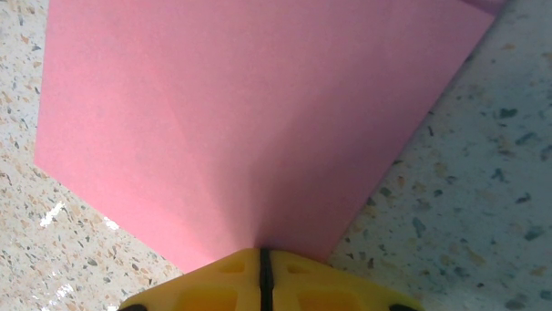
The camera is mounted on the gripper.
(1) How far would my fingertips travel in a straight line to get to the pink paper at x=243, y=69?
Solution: 2.0 inches
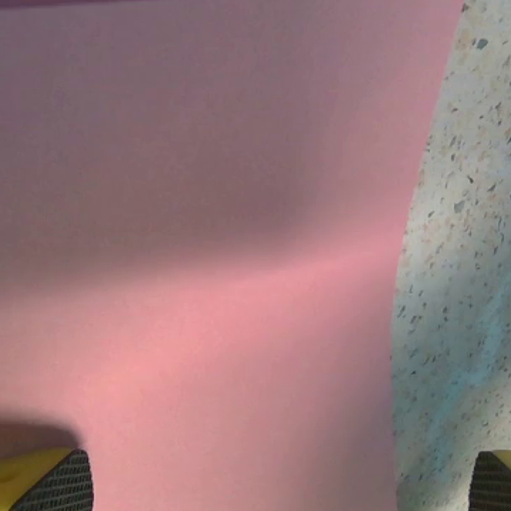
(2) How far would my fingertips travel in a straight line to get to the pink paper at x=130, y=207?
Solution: 2.0 inches
